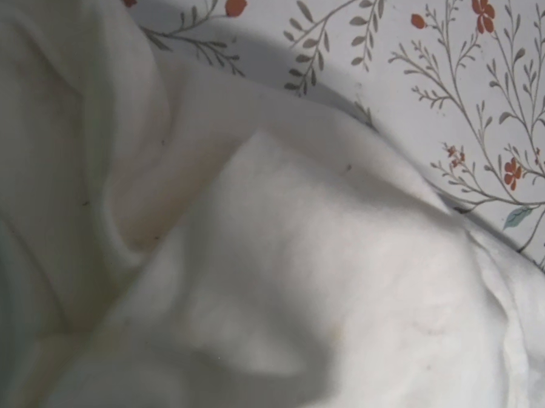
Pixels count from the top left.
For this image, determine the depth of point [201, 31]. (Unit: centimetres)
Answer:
Estimated at 12 cm.
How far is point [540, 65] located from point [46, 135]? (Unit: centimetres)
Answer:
About 25 cm apart.
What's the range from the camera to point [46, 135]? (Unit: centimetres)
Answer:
Its depth is about 10 cm.
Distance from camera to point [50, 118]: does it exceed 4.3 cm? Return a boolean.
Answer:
true
